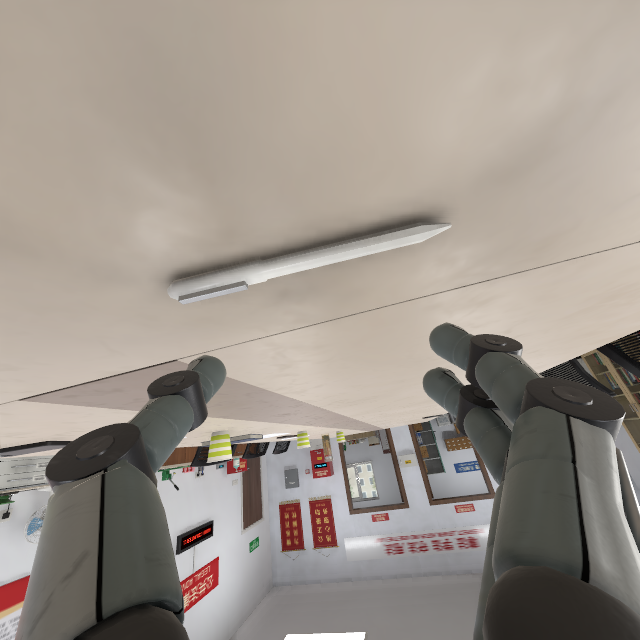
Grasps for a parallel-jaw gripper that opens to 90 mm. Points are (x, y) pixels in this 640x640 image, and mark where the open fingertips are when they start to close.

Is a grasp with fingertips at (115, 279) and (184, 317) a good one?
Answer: No

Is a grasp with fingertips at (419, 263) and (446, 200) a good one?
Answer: No

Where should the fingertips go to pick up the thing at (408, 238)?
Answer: [[293, 233], [307, 272]]

